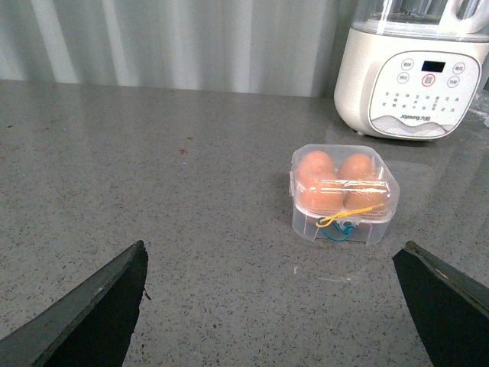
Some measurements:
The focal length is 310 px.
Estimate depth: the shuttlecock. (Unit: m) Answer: There isn't a shuttlecock in this view.
